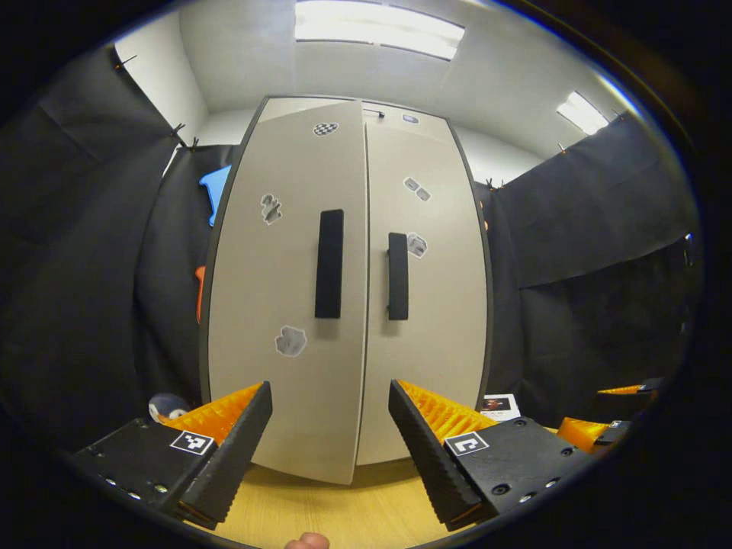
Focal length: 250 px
Depth-wise, point (522, 337) exceeds point (482, 327) by 28.4 inches.
The Euclidean distance from point (378, 197) to point (482, 327) measures 12.5 inches.
Point (326, 211) and point (133, 262) are 32.2 inches apart.
Out of point (184, 217) and point (133, 262), closest to the camera is point (133, 262).
